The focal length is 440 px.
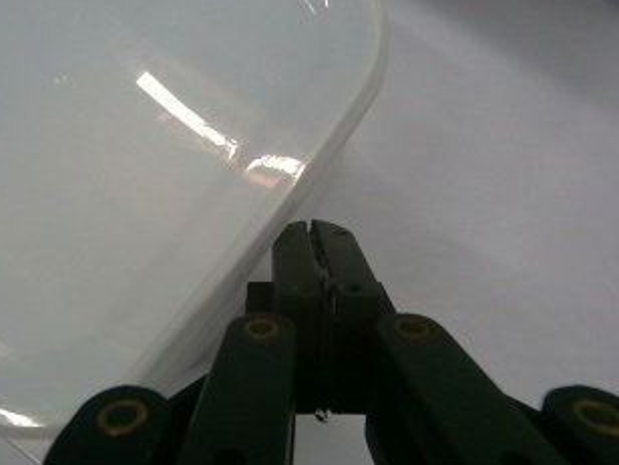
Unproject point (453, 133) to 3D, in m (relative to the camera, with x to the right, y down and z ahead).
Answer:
(0.051, -0.036, 0.163)

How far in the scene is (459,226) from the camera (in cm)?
15.6

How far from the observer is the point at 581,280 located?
0.153 meters

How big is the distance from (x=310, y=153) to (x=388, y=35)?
0.185 ft

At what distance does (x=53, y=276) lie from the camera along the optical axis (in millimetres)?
147

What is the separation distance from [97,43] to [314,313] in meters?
0.149

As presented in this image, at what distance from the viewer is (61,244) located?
0.150 m

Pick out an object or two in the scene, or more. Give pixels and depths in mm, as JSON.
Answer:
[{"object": "lid", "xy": [67, 174], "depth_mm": 155}]

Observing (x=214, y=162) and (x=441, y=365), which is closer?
(x=441, y=365)

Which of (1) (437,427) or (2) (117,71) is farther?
(2) (117,71)

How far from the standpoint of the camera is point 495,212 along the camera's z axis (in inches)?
6.19

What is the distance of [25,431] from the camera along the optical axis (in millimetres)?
131

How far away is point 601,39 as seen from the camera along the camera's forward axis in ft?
0.567

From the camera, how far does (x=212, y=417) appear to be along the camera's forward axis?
0.052 m

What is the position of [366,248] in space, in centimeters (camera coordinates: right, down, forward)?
(1.9, 0.6, 15.3)

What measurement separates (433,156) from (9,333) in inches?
6.38

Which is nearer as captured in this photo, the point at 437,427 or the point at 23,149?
the point at 437,427

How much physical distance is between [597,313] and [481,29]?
11.0 cm
